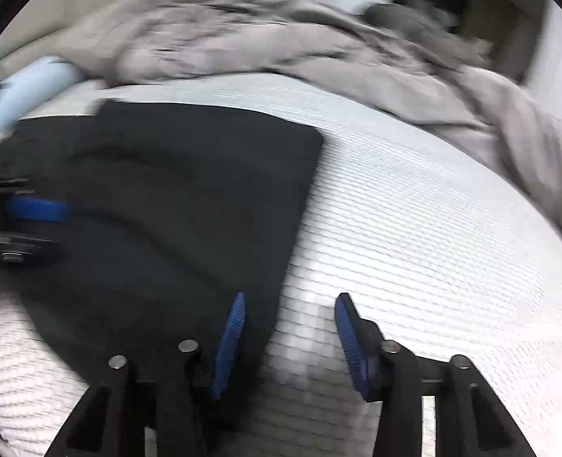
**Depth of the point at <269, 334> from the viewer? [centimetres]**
Approximately 12.4 centimetres.

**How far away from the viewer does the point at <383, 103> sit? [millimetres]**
Approximately 447 millimetres.

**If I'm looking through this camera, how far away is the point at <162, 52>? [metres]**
Approximately 0.425 metres.

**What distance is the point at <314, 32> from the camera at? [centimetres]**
Approximately 46.2 centimetres.

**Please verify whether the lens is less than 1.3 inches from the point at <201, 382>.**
No.

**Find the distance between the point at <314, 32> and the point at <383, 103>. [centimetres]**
Approximately 25.3 centimetres.

